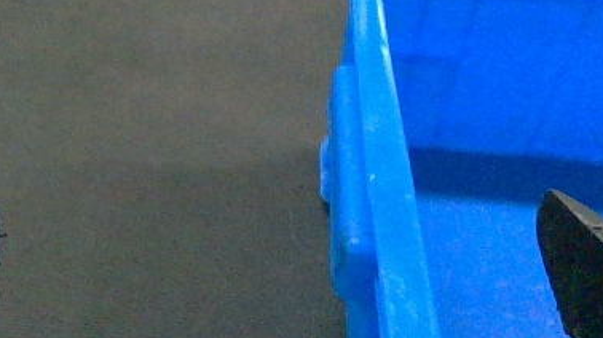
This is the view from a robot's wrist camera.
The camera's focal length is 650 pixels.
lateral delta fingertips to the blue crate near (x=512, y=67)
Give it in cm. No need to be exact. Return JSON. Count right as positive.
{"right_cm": 18}
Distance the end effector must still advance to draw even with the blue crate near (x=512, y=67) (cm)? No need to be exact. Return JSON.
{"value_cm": 28}
